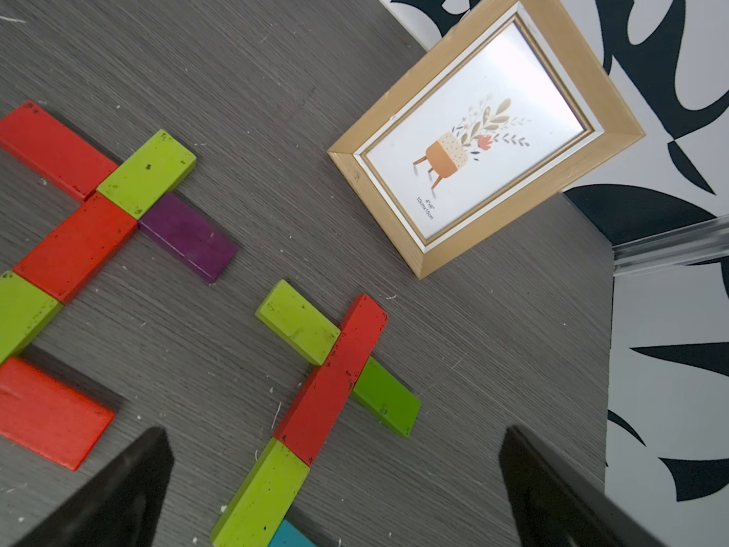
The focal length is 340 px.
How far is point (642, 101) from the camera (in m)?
0.421
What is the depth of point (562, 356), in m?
0.409
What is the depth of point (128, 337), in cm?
21.3
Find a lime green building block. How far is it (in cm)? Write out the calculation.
Location: (245, 528)
Edge pixels: (238, 489), (283, 517)
Apparent size = √((283 - 238)² + (517 - 489)²) = 53 px
True size ≈ 3.2 cm
Depth = focal length · true size / apparent size = 340 · 3.2 / 53 = 20.5 cm
